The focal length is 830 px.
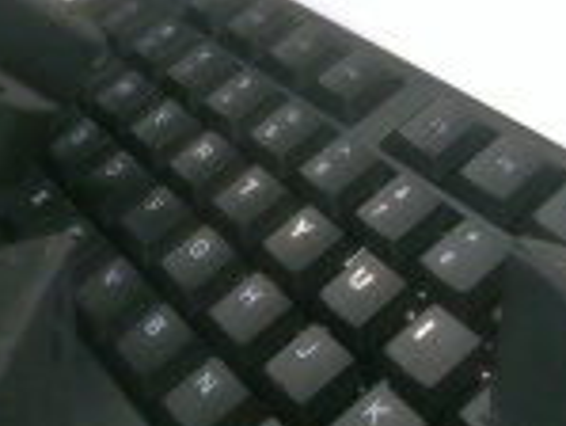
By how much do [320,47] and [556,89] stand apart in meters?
0.062

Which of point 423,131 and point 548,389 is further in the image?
point 423,131

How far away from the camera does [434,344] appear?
0.156m

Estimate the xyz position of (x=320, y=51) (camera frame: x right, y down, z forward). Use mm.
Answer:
(9, -41, 214)

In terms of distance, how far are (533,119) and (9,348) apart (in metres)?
0.171

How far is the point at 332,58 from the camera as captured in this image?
215mm

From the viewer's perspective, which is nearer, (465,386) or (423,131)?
(465,386)

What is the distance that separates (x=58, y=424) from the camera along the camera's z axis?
8.8cm

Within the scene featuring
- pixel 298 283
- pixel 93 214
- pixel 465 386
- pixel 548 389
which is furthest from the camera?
pixel 93 214

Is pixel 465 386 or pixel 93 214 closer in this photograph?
pixel 465 386

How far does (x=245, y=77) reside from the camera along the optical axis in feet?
0.704

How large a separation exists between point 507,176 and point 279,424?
0.229ft

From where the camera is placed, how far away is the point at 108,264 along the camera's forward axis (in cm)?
18.8

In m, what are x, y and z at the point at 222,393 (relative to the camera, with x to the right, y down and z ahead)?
(-0.012, 0.035, 0.160)

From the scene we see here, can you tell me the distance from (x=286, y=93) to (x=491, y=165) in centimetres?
5.9

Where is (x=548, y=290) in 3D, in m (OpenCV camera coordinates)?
(0.028, 0.008, 0.091)

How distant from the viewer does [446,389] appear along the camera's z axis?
152 millimetres

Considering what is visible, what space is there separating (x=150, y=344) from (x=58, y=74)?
68mm

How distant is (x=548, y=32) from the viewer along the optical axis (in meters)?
0.234

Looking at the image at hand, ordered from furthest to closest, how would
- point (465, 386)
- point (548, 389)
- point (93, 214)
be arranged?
point (93, 214) → point (465, 386) → point (548, 389)

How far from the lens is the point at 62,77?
0.192 m

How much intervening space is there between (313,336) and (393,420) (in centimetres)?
2.4

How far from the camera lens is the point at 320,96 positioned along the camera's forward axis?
0.678 feet
